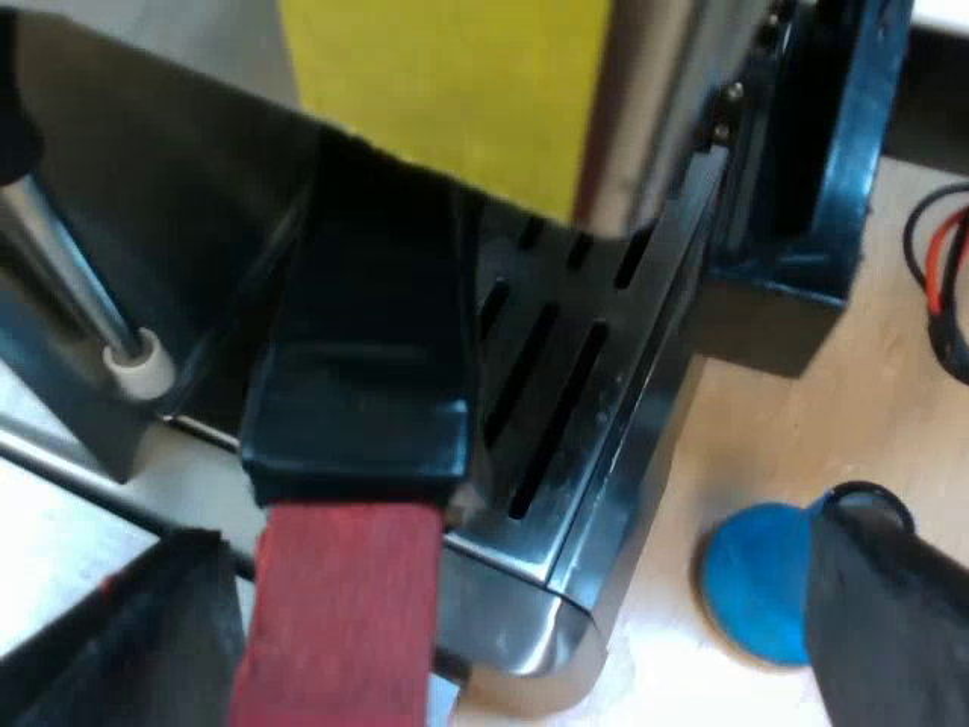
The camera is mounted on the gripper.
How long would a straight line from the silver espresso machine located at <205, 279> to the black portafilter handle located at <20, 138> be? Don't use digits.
Four inches
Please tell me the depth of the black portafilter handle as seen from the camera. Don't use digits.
Six inches
